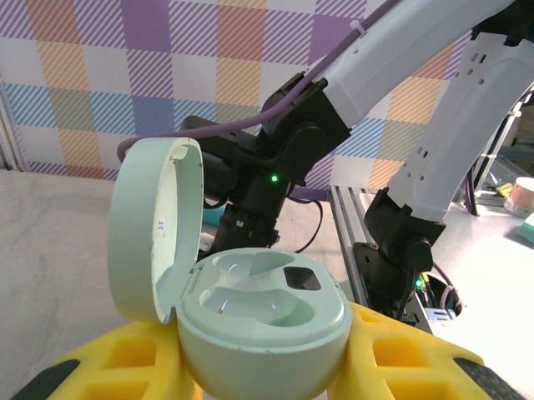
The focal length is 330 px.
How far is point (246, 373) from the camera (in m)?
0.066
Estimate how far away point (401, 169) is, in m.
0.394
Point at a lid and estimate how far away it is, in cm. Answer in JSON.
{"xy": [158, 195], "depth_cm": 6.8}
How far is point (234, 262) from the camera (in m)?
0.098
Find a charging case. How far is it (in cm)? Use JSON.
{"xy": [264, 316], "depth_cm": 7.6}
